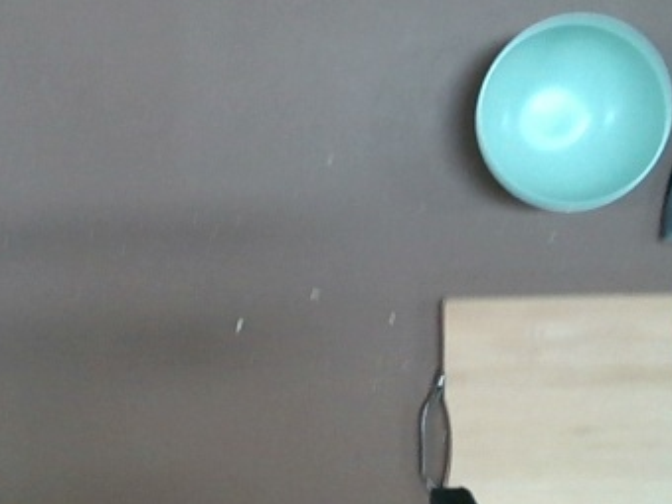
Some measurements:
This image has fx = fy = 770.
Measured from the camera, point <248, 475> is 641 millimeters away.
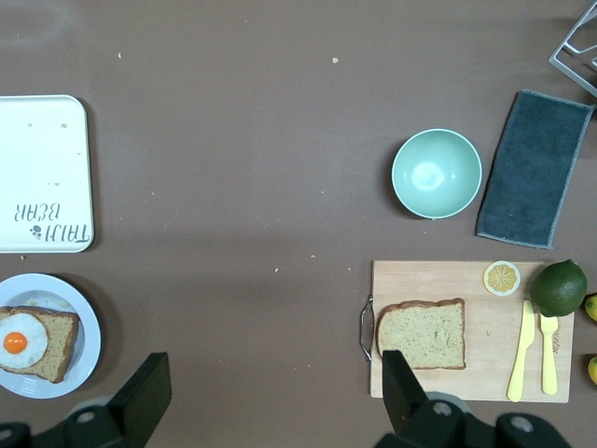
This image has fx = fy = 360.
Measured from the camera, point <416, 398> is 113 millimeters away.
